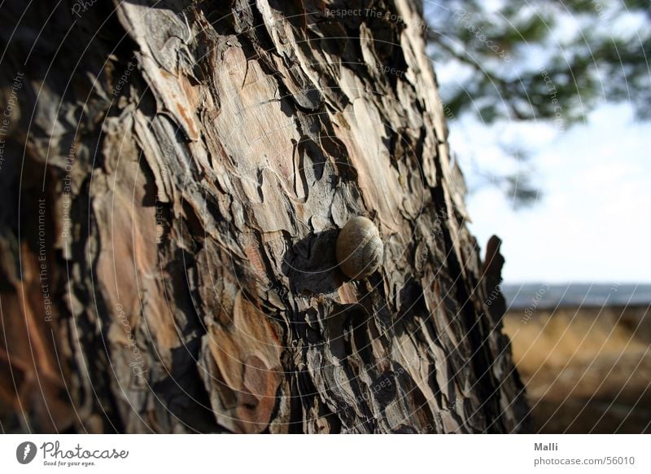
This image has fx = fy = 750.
Question: Check if the spot at x=125, y=238 is closer to camera than the spot at x=347, y=190. Return JSON.
Answer: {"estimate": true}

Question: Check if the snail shell at x=359, y=247 is closer to camera than the spot at x=60, y=125. Return JSON.
Answer: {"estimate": false}

Question: Is it more than 40 cm from the camera to the spot at x=394, y=300? Return JSON.
Answer: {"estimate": false}

